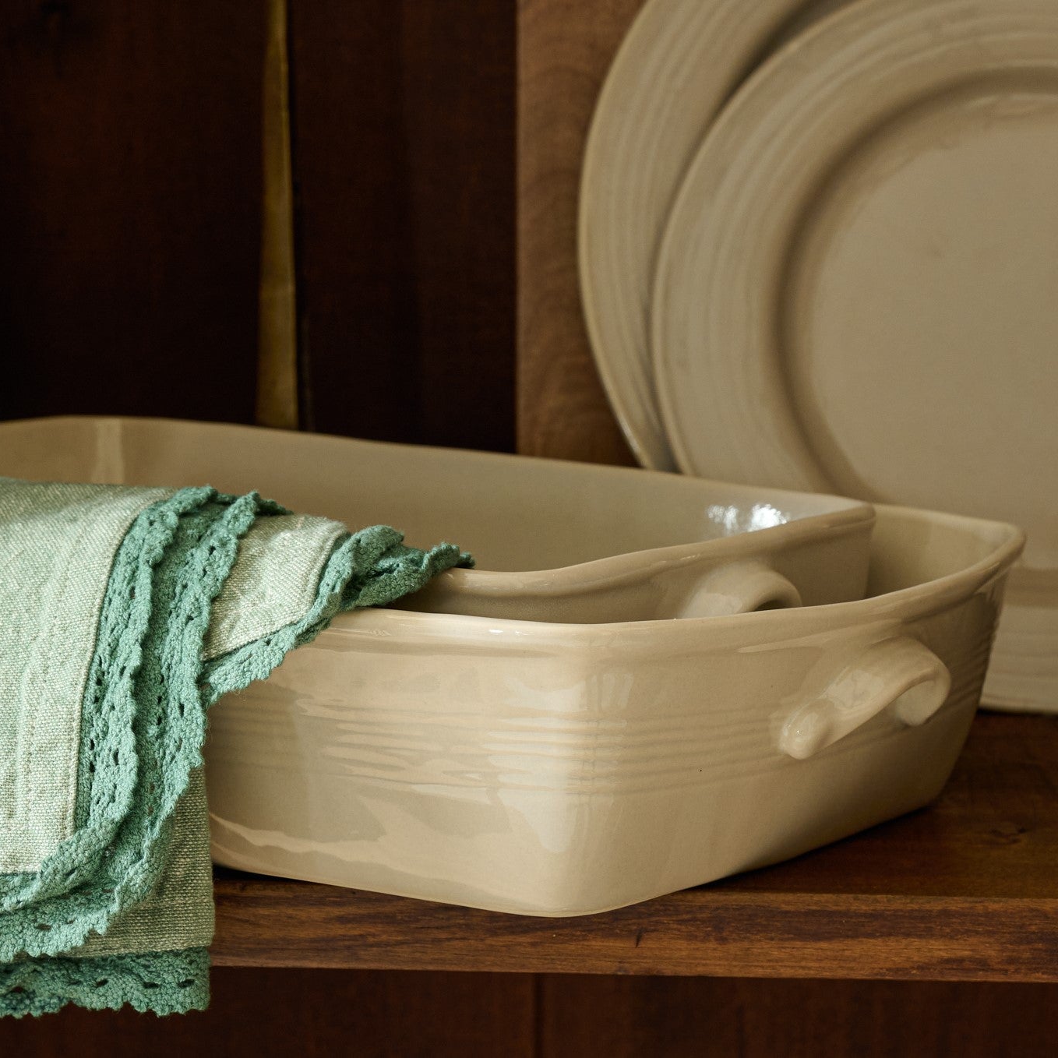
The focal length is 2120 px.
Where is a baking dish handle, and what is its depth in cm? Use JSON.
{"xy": [869, 696], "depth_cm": 60.9}
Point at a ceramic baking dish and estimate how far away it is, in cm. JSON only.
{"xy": [471, 718], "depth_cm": 59.5}
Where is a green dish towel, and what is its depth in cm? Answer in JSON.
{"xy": [1, 731], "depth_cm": 60.7}
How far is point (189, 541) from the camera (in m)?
0.621
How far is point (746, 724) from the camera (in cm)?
60.4
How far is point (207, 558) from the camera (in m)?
0.610
